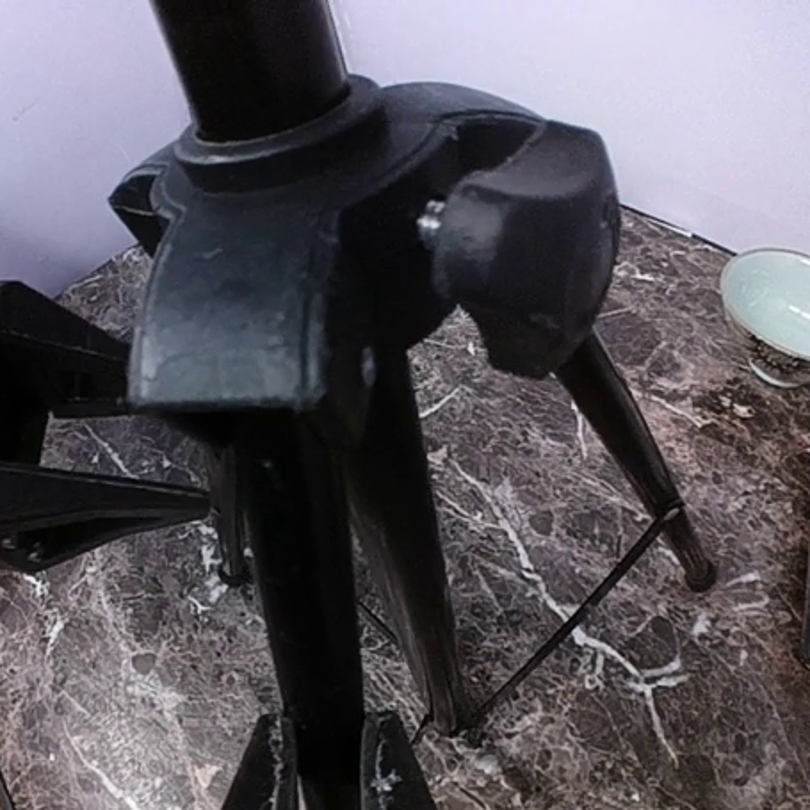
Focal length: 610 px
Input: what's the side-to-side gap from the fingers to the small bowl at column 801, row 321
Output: 347 millimeters to the right
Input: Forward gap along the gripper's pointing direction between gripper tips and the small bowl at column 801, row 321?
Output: approx. 287 millimeters
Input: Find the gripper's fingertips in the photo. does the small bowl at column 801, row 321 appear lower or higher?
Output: higher
